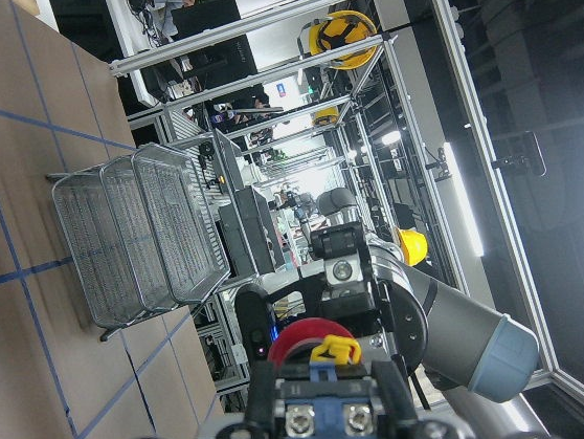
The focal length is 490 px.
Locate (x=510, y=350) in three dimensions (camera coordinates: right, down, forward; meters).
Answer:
(0.187, 0.112, 0.419)

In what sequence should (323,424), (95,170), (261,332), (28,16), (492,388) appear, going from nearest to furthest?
(323,424) < (261,332) < (492,388) < (95,170) < (28,16)

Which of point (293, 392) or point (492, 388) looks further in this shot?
point (492, 388)

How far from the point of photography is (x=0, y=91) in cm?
73.2

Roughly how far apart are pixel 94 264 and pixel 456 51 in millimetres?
1051

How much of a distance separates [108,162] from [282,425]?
29.41 inches

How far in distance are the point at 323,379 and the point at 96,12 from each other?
218.3cm

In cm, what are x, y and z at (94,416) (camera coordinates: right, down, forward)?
(-29.4, 29.3, 71.9)

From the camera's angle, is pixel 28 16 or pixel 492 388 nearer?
pixel 492 388

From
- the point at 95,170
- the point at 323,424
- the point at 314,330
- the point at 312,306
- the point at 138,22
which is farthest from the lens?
the point at 138,22

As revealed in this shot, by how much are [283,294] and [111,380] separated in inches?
23.98

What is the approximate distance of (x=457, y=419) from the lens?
11.0 cm

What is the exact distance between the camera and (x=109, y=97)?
1.250m

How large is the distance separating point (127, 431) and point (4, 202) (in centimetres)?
41.9

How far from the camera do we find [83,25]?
1.968m

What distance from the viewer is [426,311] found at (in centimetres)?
42.2

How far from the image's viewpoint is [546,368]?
4.698 feet

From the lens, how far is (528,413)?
21.60 inches

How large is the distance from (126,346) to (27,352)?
30.0 centimetres

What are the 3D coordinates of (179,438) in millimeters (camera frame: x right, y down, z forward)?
(-237, 460, 1019)

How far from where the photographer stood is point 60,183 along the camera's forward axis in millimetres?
795

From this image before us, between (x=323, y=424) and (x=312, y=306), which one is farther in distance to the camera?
(x=312, y=306)

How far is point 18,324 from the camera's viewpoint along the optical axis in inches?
23.94
